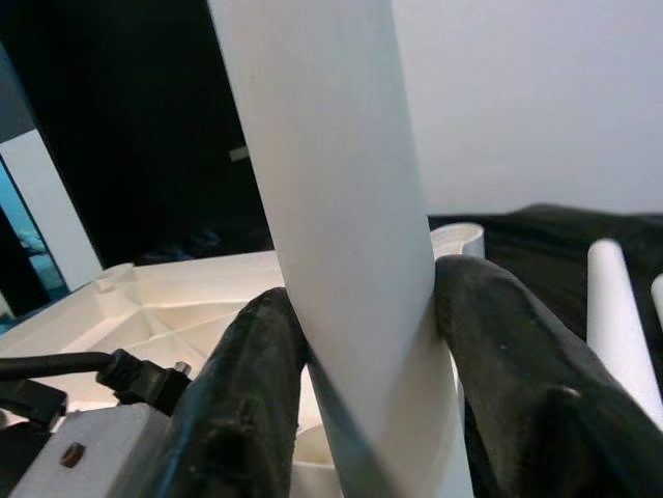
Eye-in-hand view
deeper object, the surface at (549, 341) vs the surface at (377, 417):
The surface at (377, 417).
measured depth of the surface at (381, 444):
8.8 cm.
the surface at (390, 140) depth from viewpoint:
7.5 cm.
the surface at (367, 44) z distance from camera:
7.0 cm.
